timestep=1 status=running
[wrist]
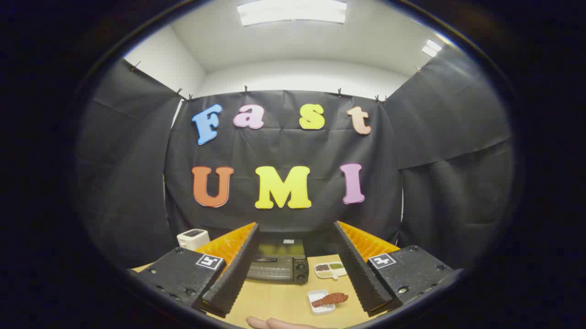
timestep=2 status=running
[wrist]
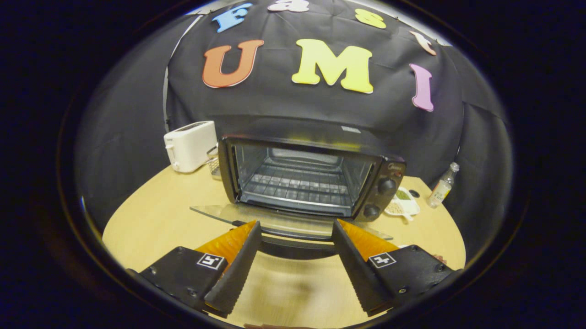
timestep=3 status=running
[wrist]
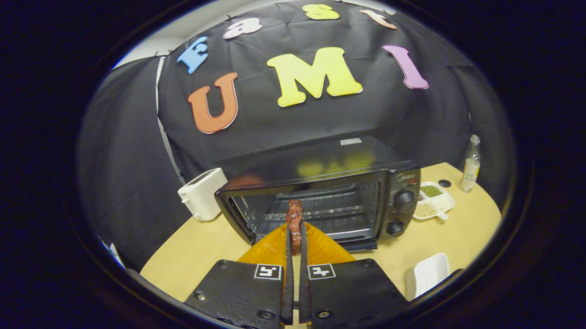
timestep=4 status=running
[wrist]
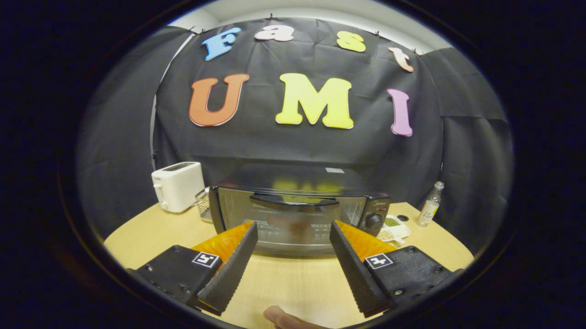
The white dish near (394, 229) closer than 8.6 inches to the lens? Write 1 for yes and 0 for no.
0
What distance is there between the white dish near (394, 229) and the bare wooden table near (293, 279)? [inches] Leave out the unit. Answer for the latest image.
14.0
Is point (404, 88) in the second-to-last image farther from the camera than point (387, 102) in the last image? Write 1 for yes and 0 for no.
0
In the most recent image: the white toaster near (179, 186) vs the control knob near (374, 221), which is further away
white toaster
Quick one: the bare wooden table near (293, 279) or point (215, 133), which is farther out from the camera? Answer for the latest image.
point (215, 133)
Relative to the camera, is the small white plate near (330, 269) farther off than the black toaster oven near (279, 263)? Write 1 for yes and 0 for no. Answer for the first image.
1
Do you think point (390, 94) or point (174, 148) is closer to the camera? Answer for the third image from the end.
point (174, 148)
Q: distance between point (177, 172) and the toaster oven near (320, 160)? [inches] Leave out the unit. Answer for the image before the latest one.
35.7
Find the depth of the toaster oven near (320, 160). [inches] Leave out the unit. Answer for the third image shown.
10.4
